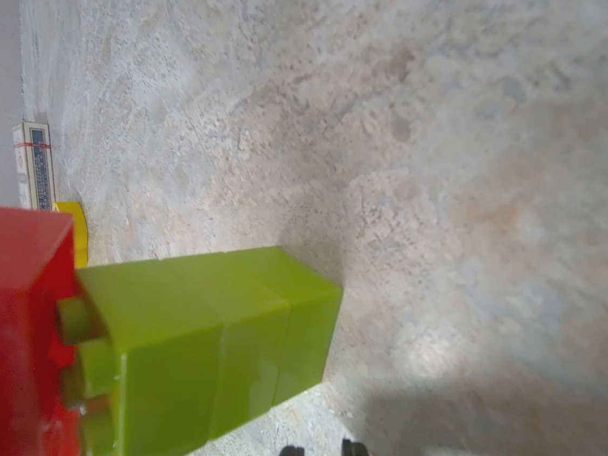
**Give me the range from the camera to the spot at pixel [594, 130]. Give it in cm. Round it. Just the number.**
6

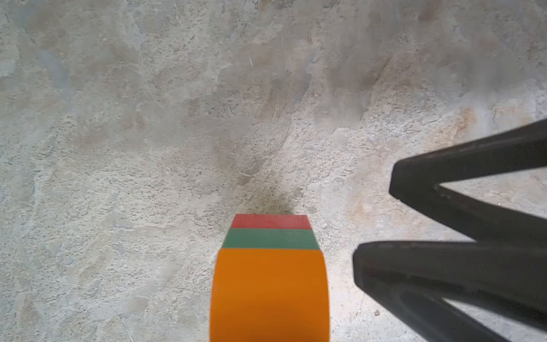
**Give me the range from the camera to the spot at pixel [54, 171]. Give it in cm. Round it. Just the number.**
17

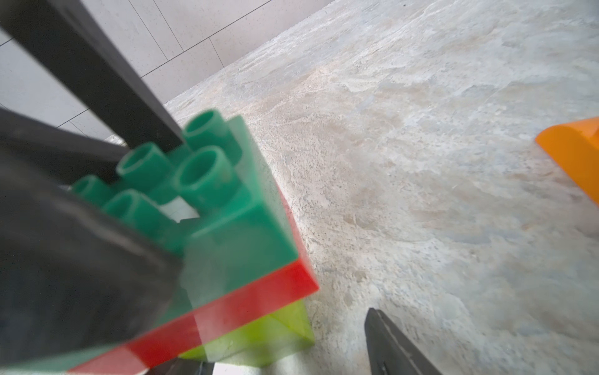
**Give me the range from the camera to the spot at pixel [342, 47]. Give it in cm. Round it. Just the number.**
30

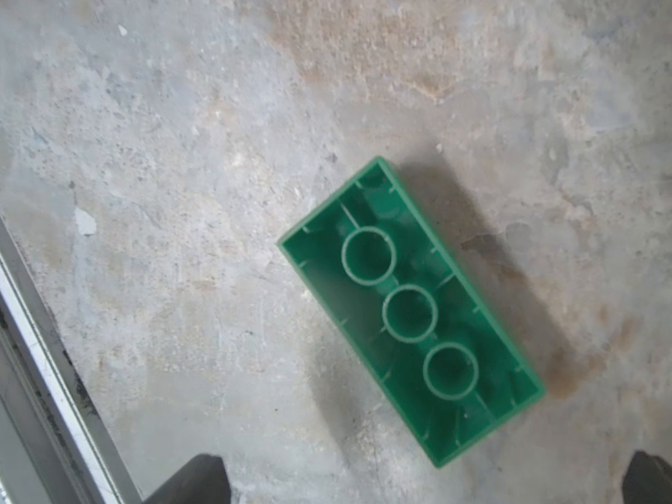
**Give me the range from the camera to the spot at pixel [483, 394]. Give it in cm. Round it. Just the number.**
11

